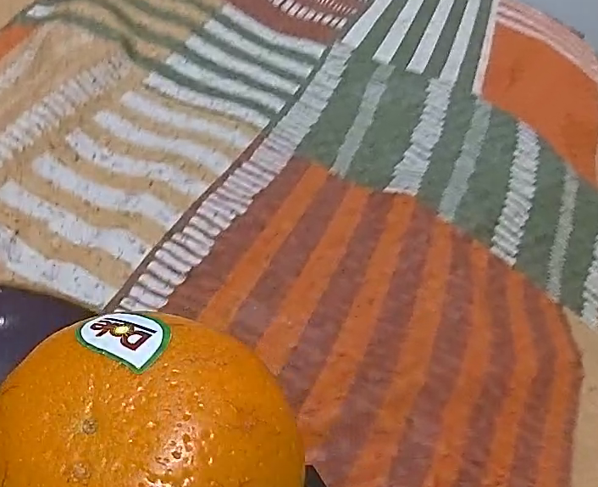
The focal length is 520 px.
From where the picture was taken, pixel [553, 109] is about 37.8 cm away.
From where the picture was taken, pixel [179, 385] is about 8.1 cm away.
From where the picture was taken, pixel [180, 307] is about 18.3 cm away.
From where the picture was taken, pixel [561, 420] is about 18.9 cm away.
From where the picture was taken, pixel [445, 476] is about 15.8 cm away.
From where the picture was taken, pixel [257, 373] is about 9.3 cm away.
